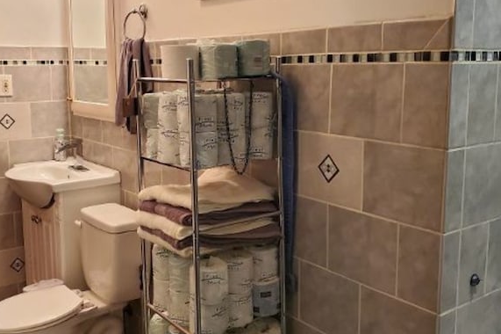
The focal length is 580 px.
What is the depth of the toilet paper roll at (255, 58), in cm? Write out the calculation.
Opposite edges: (253, 39), (253, 76)
True span ≈ 11.1 cm
Span in pixels = 76 - 39 = 37 px
Distance = focal length * true span / span in pixels = 580 * 11.1 / 37 = 174.0 cm
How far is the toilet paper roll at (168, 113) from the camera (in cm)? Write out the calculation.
Opposite edges: (167, 91), (166, 131)
True span ≈ 11.9 cm
Span in pixels = sqrt((167 - 166)^2 + (131 - 91)^2) = 40 px
Distance = focal length * true span / span in pixels = 580 * 11.9 / 40 = 172.6 cm
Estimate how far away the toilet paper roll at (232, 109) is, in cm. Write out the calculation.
Opposite edges: (232, 91), (232, 131)
True span ≈ 12.0 cm
Span in pixels = 131 - 91 = 40 px
Distance = focal length * true span / span in pixels = 580 * 12.0 / 40 = 174.0 cm
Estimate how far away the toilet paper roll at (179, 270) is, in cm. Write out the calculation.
Opposite edges: (179, 256), (178, 291)
True span ≈ 10.8 cm
Span in pixels = sqrt((179 - 178)^2 + (291 - 256)^2) = 35 px
Distance = focal length * true span / span in pixels = 580 * 10.8 / 35 = 179.0 cm
